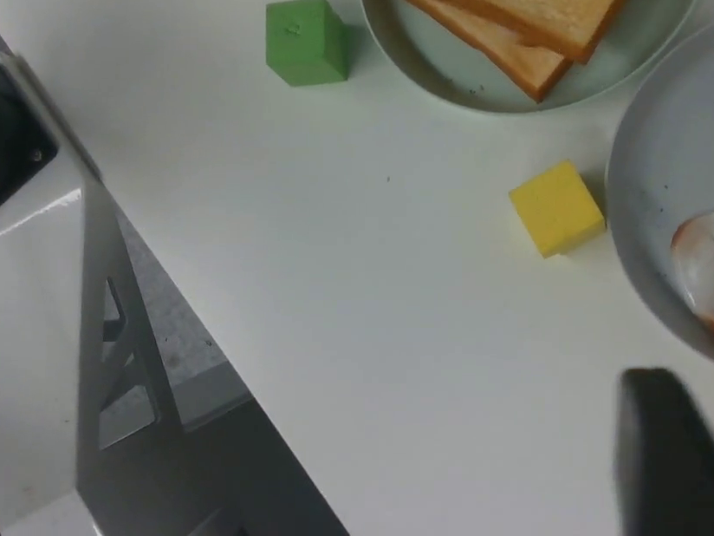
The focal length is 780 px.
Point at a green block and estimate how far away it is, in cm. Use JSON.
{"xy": [306, 31], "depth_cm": 43.1}
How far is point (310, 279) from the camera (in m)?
0.445
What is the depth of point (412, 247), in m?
0.434
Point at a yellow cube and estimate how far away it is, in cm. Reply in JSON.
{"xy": [553, 200], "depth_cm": 38.4}
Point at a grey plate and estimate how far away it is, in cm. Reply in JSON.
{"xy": [680, 173], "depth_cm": 40.4}
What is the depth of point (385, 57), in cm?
45.7
